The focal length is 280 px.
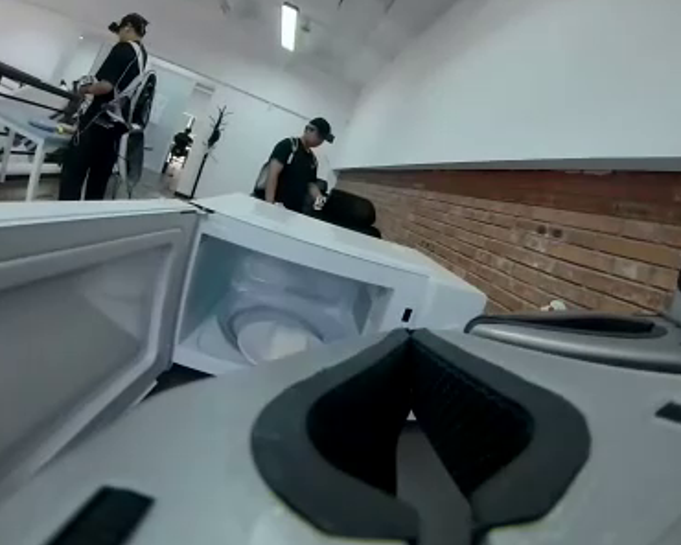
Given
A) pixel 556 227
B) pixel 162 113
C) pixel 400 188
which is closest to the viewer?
pixel 556 227

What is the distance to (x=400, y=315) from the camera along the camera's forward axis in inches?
16.95

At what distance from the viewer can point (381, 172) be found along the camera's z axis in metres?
2.580

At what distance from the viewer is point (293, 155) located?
2044mm

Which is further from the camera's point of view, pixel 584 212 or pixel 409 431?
pixel 584 212

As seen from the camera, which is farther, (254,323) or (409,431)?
(254,323)

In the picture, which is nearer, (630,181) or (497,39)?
(630,181)

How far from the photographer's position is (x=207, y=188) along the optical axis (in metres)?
4.217

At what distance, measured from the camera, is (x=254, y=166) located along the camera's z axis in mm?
4248

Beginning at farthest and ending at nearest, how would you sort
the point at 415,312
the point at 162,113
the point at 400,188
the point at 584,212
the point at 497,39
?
the point at 162,113 > the point at 400,188 > the point at 497,39 > the point at 584,212 > the point at 415,312

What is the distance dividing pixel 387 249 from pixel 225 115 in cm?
460.3

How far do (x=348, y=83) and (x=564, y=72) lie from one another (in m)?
4.330

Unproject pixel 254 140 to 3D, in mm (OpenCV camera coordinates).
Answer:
(-1448, -2020, 4149)

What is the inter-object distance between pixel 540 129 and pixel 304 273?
0.926 m

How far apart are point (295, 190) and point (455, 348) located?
84.78 inches

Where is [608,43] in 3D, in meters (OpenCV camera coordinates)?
(0.846, -0.693, 0.423)

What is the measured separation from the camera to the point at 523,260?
2.975 feet

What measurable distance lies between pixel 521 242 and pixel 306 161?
1710 millimetres

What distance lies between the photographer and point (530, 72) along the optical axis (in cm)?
76.6

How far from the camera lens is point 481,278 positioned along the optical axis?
111.0 cm

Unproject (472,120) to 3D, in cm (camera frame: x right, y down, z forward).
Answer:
(64.5, -74.3, 113.5)

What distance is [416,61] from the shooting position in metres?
2.066

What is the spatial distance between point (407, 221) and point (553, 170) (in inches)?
44.01
